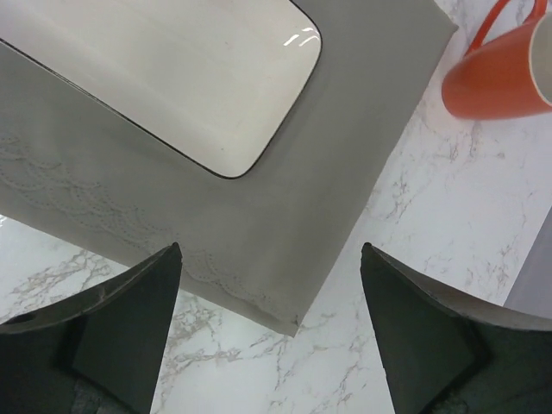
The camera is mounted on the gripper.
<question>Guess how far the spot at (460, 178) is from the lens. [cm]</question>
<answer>38.3</answer>
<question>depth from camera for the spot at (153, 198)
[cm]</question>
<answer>27.2</answer>
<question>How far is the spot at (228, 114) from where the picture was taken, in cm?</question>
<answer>27.8</answer>
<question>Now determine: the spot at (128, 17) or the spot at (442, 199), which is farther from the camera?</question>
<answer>spot at (442, 199)</answer>
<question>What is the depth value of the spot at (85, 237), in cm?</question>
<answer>25.5</answer>
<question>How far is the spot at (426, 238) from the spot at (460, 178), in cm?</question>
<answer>8.2</answer>
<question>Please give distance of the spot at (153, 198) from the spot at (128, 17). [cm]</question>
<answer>13.8</answer>
